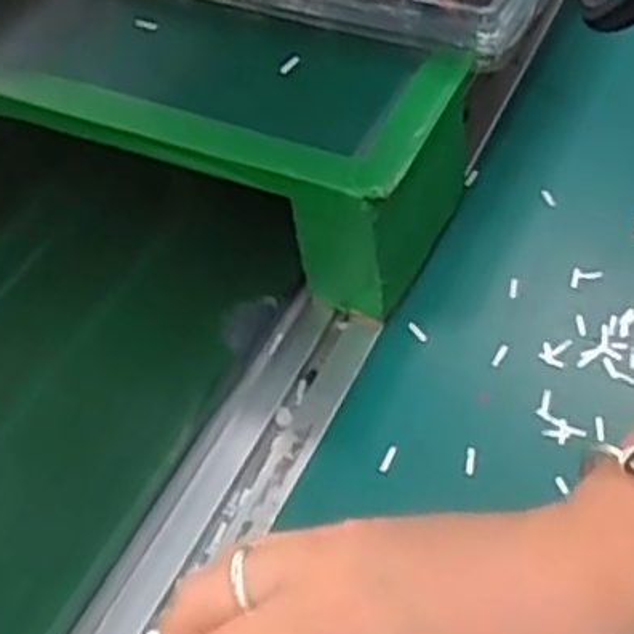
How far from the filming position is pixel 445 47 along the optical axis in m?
0.425

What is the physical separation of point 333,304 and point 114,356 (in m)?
0.178

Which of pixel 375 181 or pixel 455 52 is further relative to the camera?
pixel 455 52

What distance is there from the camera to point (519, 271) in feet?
1.521

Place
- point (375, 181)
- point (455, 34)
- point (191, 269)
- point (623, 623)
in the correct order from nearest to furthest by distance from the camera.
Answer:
point (623, 623) → point (375, 181) → point (455, 34) → point (191, 269)

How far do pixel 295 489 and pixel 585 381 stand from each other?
0.129 m

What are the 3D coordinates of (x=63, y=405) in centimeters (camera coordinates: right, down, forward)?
(-14.4, 5.0, 60.0)

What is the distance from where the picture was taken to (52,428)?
0.598m

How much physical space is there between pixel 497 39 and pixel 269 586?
0.254m

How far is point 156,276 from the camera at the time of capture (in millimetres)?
579

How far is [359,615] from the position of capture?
0.844 ft

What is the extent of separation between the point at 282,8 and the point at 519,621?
11.94 inches

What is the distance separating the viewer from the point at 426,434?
1.365ft

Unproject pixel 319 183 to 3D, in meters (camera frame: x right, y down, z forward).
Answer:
(0.001, -0.052, 0.392)

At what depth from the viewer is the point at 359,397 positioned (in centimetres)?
43.1

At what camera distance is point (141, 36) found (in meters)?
0.473

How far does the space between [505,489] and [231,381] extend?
0.131 metres

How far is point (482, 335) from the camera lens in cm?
44.3

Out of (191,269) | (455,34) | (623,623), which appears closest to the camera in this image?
(623,623)

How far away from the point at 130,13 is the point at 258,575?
0.308m

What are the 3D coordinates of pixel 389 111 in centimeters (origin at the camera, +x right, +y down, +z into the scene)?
(3.0, -8.5, 40.7)

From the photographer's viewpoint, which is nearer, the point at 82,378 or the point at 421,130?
the point at 421,130
